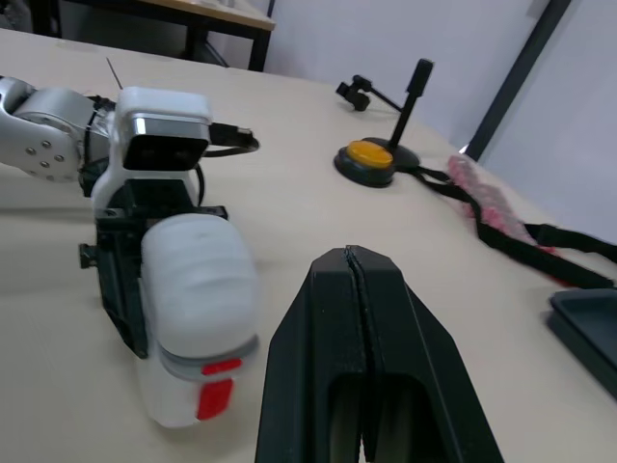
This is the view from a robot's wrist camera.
So how far is the spot at pixel [466, 203] from the spot at pixel [206, 414] in centimetres?
45.9

From this vantage point, how far off is the spot at pixel [406, 173] in centimetres?
56.3

Compare the depth of the spot at pixel [466, 203] and the spot at pixel [541, 90]. Which is farther?
spot at pixel [541, 90]

What's the camera's distance to the spot at pixel [547, 309] in centimetres?
38.5

depth from camera for the spot at pixel [179, 361]
I need it in centimetres.
13.7

